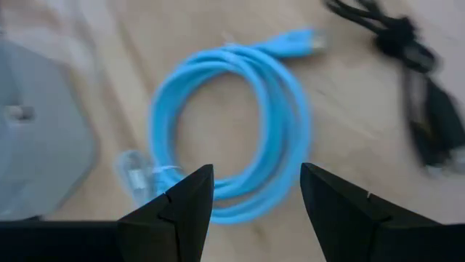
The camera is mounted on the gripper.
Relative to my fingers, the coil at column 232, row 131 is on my left.
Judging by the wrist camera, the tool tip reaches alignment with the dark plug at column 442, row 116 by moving up.
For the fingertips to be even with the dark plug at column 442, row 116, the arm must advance 23 millimeters.
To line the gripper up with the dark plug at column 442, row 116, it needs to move 101 millimeters right.
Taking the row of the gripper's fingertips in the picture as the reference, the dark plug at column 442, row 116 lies above it.
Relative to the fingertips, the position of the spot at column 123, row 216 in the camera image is lower.
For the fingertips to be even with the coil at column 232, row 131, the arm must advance 83 millimeters.
